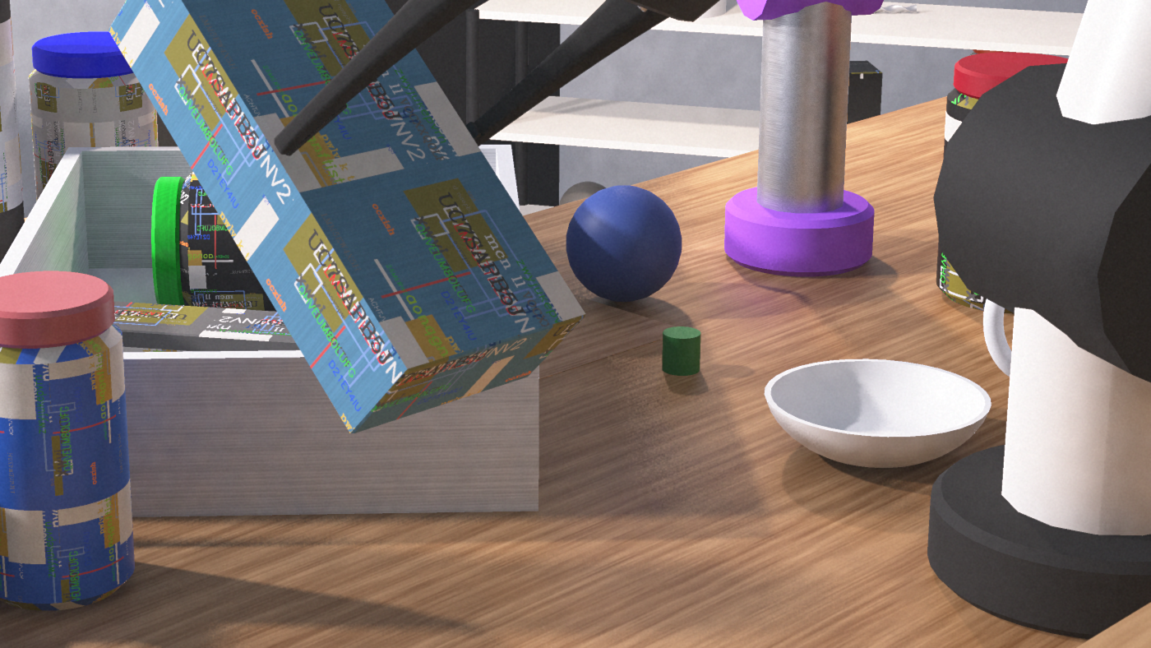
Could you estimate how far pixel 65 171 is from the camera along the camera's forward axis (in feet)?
4.415

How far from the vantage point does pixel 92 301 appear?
0.947 m

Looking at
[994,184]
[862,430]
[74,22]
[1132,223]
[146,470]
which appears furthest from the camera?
[74,22]

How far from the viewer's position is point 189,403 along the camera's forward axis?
105.1 cm

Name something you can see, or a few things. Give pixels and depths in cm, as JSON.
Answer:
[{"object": "cylinder", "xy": [681, 351], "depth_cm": 124.9}, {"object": "ball", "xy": [623, 243], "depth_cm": 133.2}]

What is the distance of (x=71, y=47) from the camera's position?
4.669ft

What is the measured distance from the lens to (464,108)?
9.433 feet

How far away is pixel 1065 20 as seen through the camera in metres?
2.551

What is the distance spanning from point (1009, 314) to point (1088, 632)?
0.426 m

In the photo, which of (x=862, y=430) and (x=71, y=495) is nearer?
(x=71, y=495)

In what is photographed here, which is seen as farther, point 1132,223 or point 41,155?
point 41,155

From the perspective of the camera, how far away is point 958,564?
98.6 cm

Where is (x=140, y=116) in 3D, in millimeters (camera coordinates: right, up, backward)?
(-261, 125, -1432)

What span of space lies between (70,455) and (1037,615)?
39.4 centimetres

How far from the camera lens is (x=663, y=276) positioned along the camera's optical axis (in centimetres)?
135.0

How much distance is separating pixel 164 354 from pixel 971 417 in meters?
0.387

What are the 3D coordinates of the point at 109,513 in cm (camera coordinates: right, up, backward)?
(-19.0, -7.7, -97.0)

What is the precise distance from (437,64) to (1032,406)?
191.4cm
